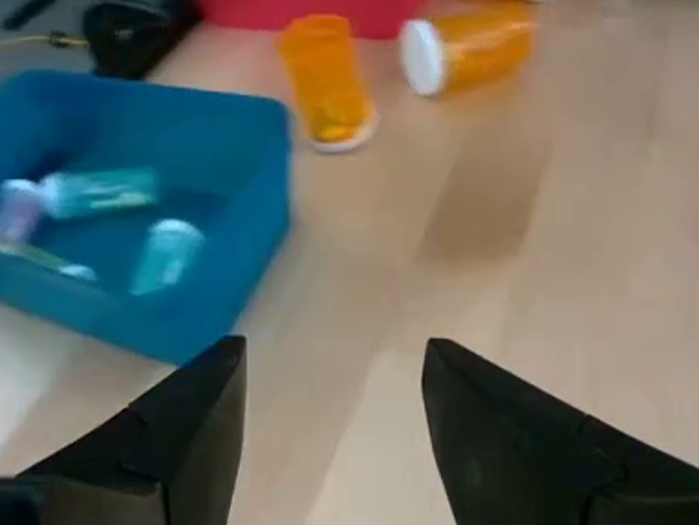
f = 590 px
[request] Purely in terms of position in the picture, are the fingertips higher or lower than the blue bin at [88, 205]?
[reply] lower
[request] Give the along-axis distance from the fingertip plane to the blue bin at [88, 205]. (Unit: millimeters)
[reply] 238 millimeters
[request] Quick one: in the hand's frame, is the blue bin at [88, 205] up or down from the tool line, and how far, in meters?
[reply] down: 0.029 meters
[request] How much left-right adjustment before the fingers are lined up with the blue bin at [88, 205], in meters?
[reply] left: 0.124 meters
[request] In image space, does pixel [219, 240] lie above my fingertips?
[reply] yes
